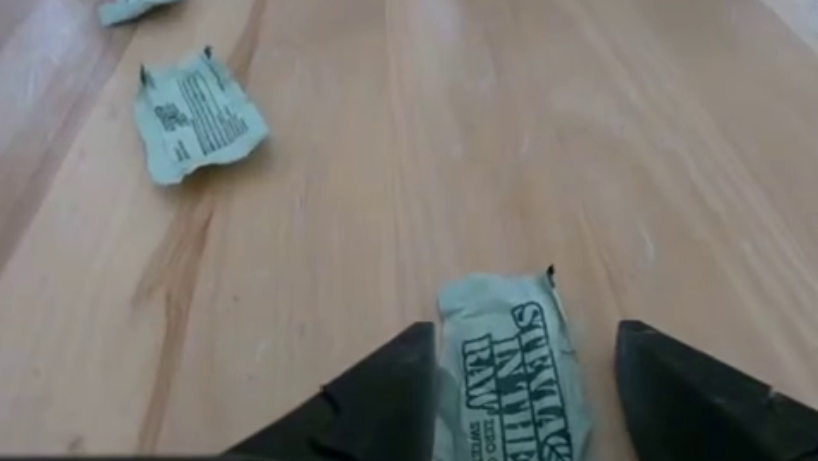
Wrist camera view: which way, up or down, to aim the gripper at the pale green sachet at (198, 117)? up
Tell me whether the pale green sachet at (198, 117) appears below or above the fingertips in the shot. above
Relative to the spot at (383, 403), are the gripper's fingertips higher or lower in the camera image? higher
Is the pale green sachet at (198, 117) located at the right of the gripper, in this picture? no
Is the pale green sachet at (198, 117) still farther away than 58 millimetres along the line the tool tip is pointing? yes
